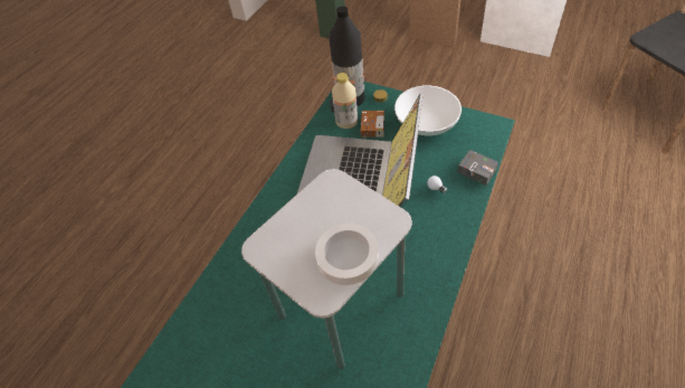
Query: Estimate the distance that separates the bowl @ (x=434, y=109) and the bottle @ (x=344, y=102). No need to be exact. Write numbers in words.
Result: twenty-nine centimetres
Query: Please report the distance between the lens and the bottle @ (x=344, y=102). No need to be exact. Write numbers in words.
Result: one hundred thirty-six centimetres
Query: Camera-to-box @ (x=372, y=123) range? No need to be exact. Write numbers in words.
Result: one hundred forty-one centimetres
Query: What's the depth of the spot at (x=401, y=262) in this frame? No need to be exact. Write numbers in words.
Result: ninety-nine centimetres
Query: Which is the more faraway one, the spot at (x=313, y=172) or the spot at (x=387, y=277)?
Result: the spot at (x=313, y=172)
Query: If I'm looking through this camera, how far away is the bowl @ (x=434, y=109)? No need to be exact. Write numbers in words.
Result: one hundred forty-six centimetres
